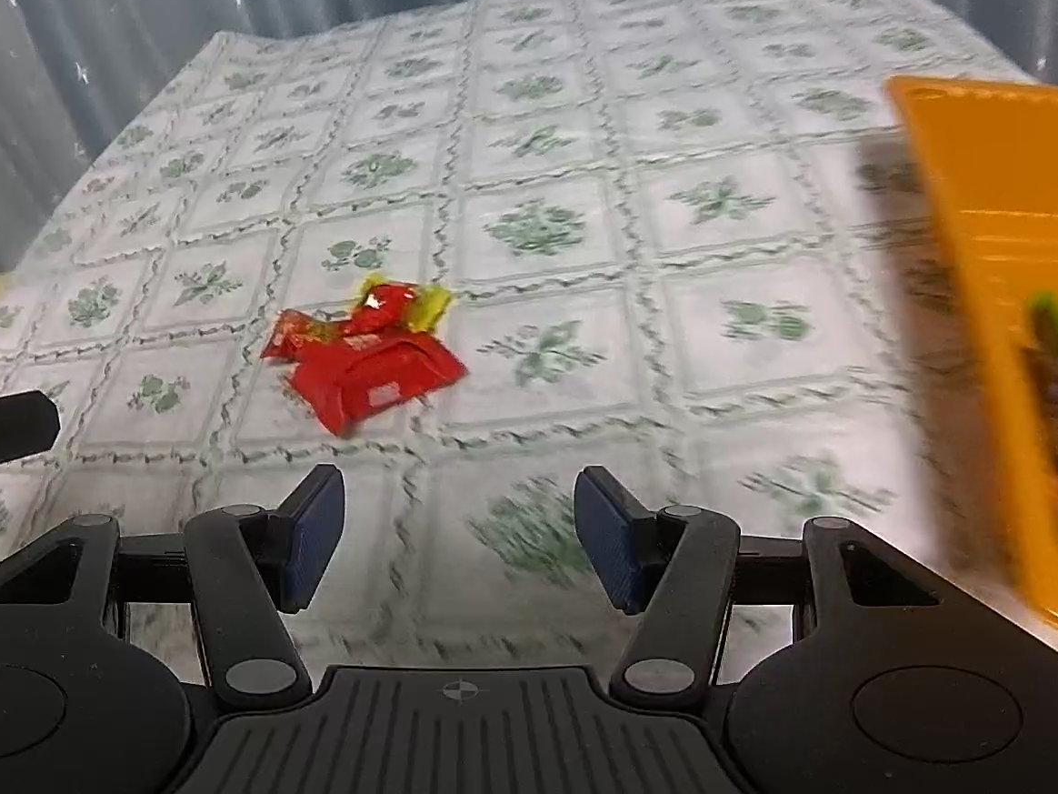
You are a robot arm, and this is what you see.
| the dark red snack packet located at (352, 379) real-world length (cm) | 6.3 |
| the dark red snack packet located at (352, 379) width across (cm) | 3.3 |
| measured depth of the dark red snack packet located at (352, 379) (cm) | 28.0 |
